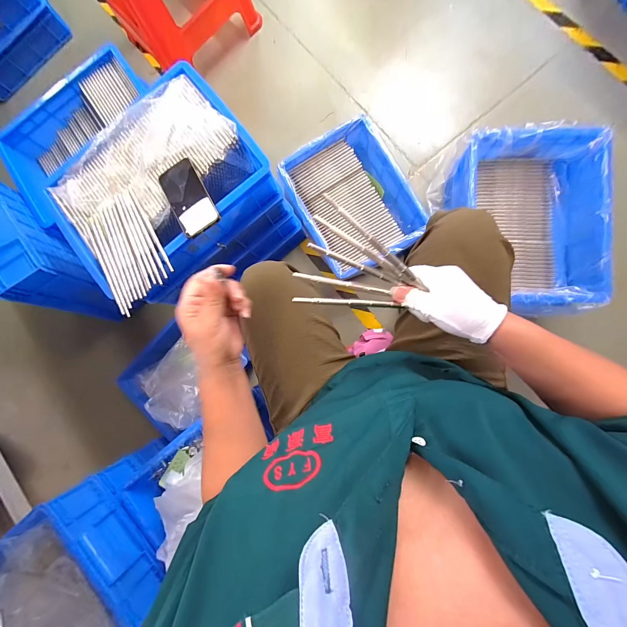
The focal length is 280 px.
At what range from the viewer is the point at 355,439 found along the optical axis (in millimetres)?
231

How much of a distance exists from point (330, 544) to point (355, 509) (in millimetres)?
23

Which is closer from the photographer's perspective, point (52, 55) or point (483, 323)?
point (483, 323)

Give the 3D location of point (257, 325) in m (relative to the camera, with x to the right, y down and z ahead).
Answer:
(-0.095, 0.020, 0.465)

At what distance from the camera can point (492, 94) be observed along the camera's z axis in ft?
2.767

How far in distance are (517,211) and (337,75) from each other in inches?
28.38

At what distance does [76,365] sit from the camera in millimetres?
980

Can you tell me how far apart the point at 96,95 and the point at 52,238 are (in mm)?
395

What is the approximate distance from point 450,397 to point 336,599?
0.576ft

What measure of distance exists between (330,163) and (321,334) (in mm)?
611

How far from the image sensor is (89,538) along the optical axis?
0.531m

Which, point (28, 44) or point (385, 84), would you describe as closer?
point (385, 84)

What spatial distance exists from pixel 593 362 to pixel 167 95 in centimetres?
79.1

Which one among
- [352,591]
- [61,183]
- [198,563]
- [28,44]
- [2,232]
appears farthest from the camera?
[28,44]

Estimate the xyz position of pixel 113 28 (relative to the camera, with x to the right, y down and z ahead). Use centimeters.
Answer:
(-75.2, -107.4, 104.0)

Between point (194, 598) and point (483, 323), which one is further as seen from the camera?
point (483, 323)

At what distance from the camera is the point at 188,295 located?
0.328 meters

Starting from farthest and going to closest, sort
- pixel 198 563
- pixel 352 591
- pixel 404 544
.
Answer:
pixel 198 563
pixel 404 544
pixel 352 591

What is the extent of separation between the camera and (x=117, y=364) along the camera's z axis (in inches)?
41.61

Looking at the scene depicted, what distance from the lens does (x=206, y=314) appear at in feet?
1.045

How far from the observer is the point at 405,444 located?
0.667ft

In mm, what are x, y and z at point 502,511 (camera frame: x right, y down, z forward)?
(98, 103, 144)

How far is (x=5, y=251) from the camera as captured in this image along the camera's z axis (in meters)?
0.602
